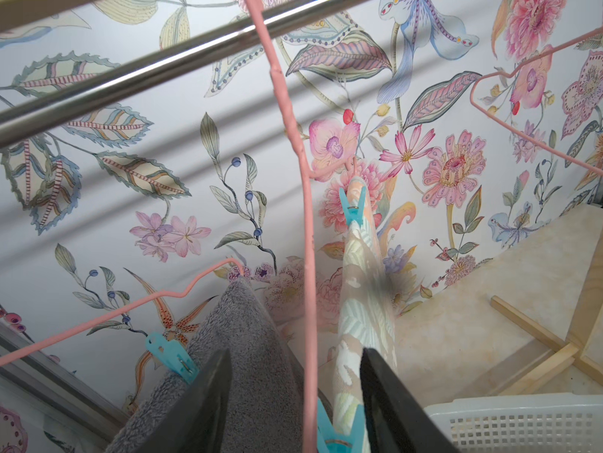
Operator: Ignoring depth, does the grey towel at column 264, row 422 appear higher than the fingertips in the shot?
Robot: No.
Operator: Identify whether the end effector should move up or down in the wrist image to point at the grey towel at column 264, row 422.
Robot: That's a move down.
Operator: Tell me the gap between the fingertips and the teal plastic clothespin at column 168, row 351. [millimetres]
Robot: Around 149 mm, I'd say.
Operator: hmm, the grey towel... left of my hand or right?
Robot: The grey towel? left.
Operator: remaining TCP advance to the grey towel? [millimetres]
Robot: The grey towel: 96 mm.
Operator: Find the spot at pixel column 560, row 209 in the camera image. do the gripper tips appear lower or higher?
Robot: In the camera image, the gripper tips appear lower than the spot at pixel column 560, row 209.
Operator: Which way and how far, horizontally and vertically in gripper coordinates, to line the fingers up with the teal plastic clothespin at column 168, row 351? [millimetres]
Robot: It's 100 mm left and 85 mm down in the gripper's frame.
